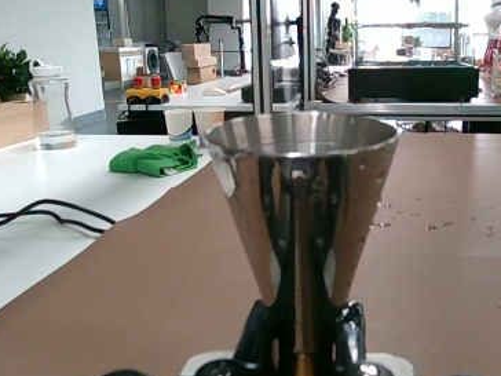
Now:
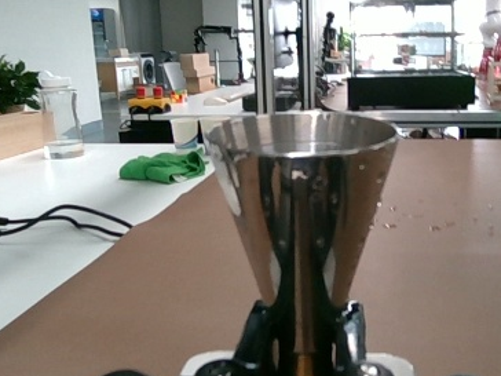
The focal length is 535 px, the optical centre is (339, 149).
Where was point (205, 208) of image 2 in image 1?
[196, 203]
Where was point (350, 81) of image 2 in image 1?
[351, 73]
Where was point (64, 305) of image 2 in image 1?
[34, 307]
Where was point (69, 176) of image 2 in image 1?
[60, 168]
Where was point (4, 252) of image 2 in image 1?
out of view
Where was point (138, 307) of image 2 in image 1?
[112, 311]
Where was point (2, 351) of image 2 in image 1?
out of view
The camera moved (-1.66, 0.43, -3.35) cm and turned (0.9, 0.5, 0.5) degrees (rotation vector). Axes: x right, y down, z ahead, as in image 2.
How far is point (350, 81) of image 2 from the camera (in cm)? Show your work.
Match in image 1: (351, 73)
Lens distortion: small
With the camera's turn undone = (351, 73) rotated by (-0.9, -0.5, -0.5) degrees = (346, 81)
Disparity in x = 346 - 350 = -4 px, too small to triangulate
Depth by eye: about 202.0 cm
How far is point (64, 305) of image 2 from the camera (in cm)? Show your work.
Match in image 1: (34, 307)
Lens distortion: small
With the camera's turn undone = (34, 307) rotated by (-0.9, -0.5, -0.5) degrees = (28, 320)
Disparity in x = 28 - 64 = -36 px
Pixels from centre = 28 - 339 = -311 px
Depth = (focal length * move right - pixels from centre * move ahead) / disparity = (535 * (-1.66) - (-311) * (-3.35)) / (-36) = (-888.1 - 1041.85) / (-36) = -1929.95 / (-36) = 53.6 cm
